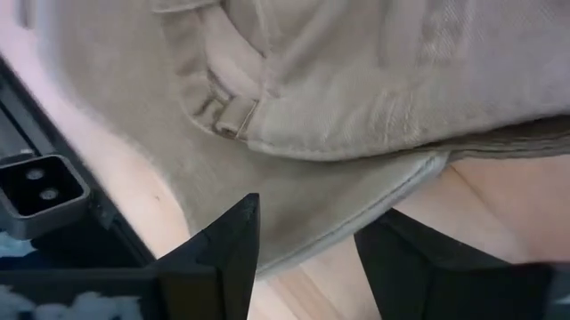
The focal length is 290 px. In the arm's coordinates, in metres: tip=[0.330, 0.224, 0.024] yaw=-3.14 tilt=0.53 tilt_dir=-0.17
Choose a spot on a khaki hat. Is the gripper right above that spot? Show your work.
Khaki hat: pixel (309, 102)
Going straight down, the gripper lands at: (340, 182)
Gap right in the picture ≈ -0.011 m
Gap up in the picture ≈ 0.038 m
Picture right, in the arm's axes = (cos(yaw), sin(yaw)) = (cos(-3.14), sin(-3.14)) = (-1.000, -0.002)
Picture up, in the arm's axes = (-sin(yaw), cos(yaw)) = (0.002, -1.000)
Move = gap right × picture right + gap up × picture up = -0.011 × (-1.000, -0.002) + 0.038 × (0.002, -1.000) = (0.011, -0.038) m
Target = tip + move = (0.330, 0.224) + (0.011, -0.038) = (0.341, 0.186) m
Length of the move = √(0.011² + (-0.038)²) = 0.040 m
Lined up (within 0.02 m)? 0.040 ≥ 0.02, so no
